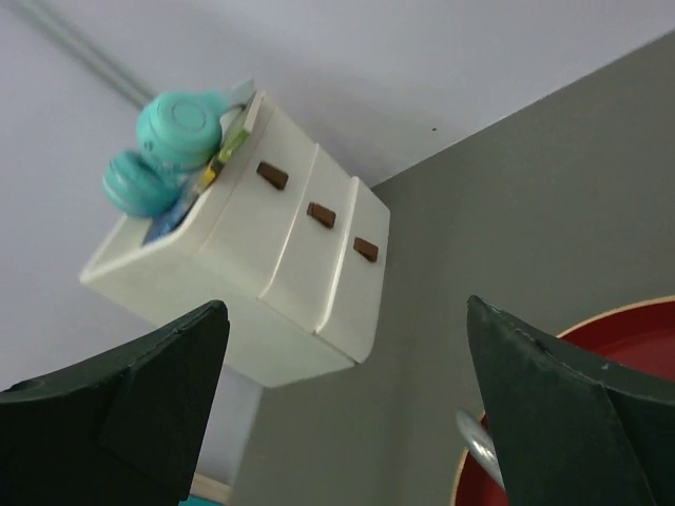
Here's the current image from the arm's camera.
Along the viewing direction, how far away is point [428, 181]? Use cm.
61.4 centimeters

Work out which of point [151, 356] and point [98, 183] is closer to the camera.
point [151, 356]

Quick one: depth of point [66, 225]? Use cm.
53.7 centimeters

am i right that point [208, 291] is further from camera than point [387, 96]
nope

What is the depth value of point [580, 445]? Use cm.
7.6 centimeters

